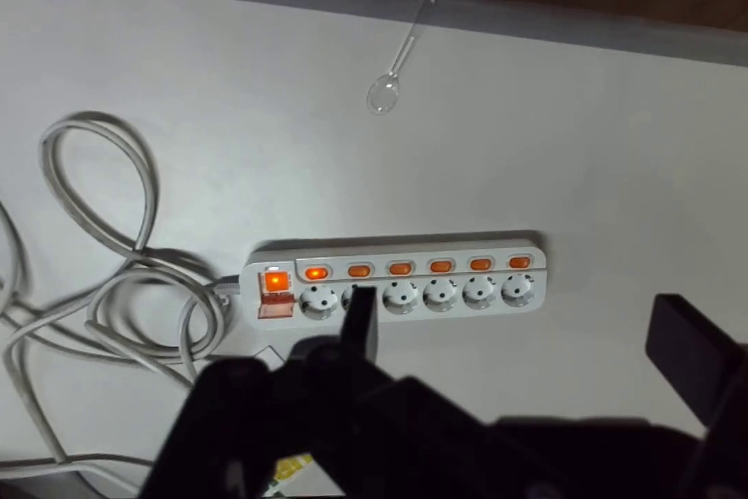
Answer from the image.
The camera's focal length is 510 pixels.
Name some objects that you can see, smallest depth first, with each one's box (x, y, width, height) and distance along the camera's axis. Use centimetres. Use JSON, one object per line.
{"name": "clear plastic spoon", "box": [366, 0, 70, 115], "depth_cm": 49.4}
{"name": "white power strip", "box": [240, 240, 307, 90], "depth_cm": 50.9}

